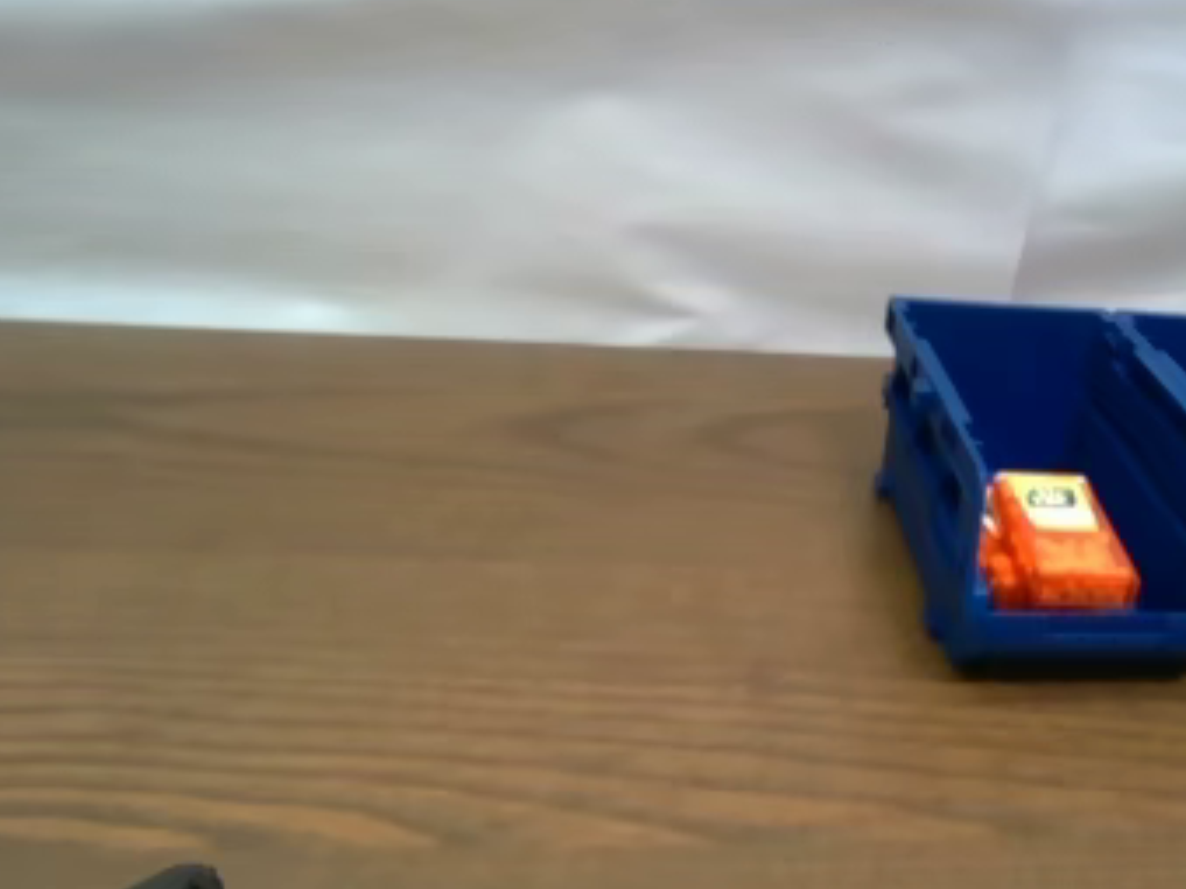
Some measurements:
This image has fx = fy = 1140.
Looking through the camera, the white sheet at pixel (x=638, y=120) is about 0.555 m away.
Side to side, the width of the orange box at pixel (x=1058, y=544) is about 0.042 m.
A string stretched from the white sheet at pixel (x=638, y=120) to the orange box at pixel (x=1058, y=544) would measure 0.309 m.
